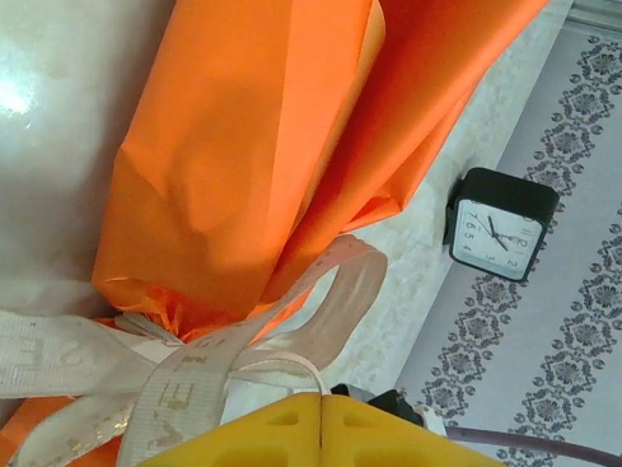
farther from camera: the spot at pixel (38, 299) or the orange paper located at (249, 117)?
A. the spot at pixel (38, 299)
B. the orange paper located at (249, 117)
A. the spot at pixel (38, 299)
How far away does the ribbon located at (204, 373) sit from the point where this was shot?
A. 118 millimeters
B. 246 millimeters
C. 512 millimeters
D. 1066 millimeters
A. 118 millimeters
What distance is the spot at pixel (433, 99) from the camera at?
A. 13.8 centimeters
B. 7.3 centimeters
A. 13.8 centimeters
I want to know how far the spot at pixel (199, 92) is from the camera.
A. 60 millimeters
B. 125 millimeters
B. 125 millimeters
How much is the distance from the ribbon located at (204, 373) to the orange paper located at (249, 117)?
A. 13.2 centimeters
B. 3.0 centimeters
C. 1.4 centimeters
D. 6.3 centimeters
D. 6.3 centimeters
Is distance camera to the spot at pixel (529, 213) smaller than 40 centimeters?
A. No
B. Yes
A. No
